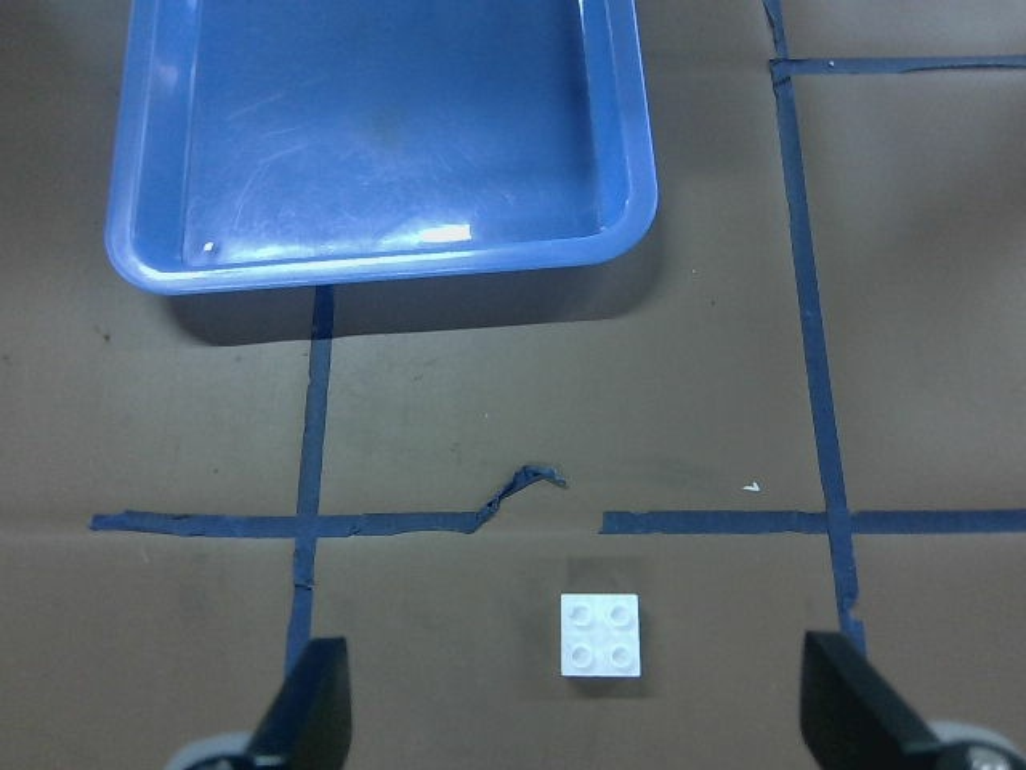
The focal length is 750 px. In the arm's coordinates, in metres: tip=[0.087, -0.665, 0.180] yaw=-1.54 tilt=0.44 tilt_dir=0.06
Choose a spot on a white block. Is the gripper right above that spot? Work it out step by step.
White block: at (600, 626)
Going straight down, the gripper lands at: (555, 647)
Gap right in the image ≈ 0.018 m
Gap up in the image ≈ 0.008 m
Image right, in the arm's axes = (cos(yaw), sin(yaw)) = (cos(-1.54), sin(-1.54)) = (0.031, -1.000)
Image up, in the arm's axes = (-sin(yaw), cos(yaw)) = (1.000, 0.031)
Move = gap right × image right + gap up × image up = 0.018 × (0.031, -1.000) + 0.008 × (1.000, 0.031) = (0.009, -0.018) m
Goal = tip + move = (0.087, -0.665) + (0.009, -0.018) = (0.096, -0.683) m
Distance to move = √(0.009² + (-0.018)²) = 0.02012 m
Lined up (within 0.02 m)? 0.02012 ≥ 0.02, so no
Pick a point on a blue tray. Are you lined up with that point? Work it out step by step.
Blue tray: at (311, 140)
Going straight down, the gripper lands at: (555, 647)
Gap right in the image ≈ -0.121 m
Gap up in the image ≈ 0.258 m
Image right, in the arm's axes = (cos(yaw), sin(yaw)) = (cos(-1.54), sin(-1.54)) = (0.031, -1.000)
Image up, in the arm's axes = (-sin(yaw), cos(yaw)) = (1.000, 0.031)
Move = gap right × image right + gap up × image up = -0.121 × (0.031, -1.000) + 0.258 × (1.000, 0.031) = (0.254, 0.129) m
Goal = tip + move = (0.087, -0.665) + (0.254, 0.129) = (0.341, -0.536) m
Distance to move = √(0.254² + 0.129²) = 0.285 m
Lined up (within 0.02 m)? 0.285 ≥ 0.02, so no
